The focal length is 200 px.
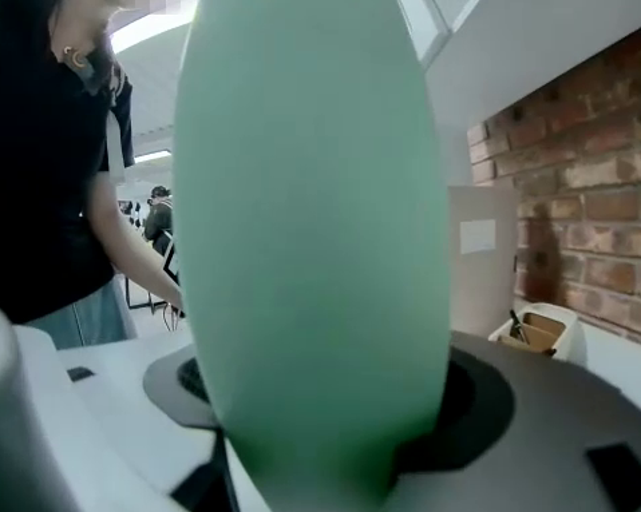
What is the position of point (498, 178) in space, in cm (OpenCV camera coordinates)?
(48.4, -19.2, 41.3)

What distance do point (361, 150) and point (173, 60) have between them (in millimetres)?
862

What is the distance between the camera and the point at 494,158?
409 millimetres

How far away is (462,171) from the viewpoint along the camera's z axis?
44.0 centimetres

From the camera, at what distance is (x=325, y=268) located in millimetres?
46

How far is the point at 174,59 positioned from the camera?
0.39 meters

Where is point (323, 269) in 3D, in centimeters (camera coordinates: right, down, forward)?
(0.1, 0.3, 4.6)

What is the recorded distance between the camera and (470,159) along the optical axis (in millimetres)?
434

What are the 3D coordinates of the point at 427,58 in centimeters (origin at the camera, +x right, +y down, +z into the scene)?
(16.0, -28.3, 18.9)

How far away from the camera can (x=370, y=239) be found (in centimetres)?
4.6

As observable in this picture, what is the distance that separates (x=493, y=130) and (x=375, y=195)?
65.0 centimetres

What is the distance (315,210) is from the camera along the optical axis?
44mm

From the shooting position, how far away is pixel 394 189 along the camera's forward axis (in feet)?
0.15

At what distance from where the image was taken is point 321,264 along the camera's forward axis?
0.05 meters

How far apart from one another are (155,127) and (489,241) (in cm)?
133.7

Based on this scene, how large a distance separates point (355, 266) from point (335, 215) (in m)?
0.01

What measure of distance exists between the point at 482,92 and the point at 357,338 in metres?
0.48
